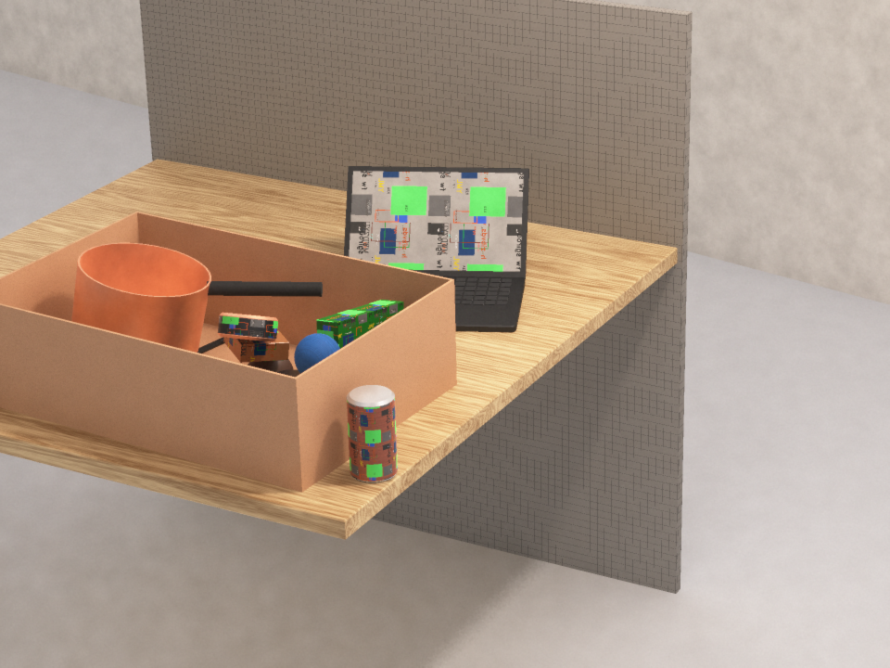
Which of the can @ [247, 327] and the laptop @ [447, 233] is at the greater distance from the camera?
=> laptop
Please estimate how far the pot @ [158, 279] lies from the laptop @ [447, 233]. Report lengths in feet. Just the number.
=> 1.8
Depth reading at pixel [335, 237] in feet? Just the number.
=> 12.9
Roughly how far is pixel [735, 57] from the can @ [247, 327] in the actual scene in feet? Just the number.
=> 8.2
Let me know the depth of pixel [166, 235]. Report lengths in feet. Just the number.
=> 11.7
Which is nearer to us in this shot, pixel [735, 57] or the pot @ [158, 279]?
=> pot @ [158, 279]
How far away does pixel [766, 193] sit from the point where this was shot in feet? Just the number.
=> 18.0
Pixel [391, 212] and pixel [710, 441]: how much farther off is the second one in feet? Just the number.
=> 3.1
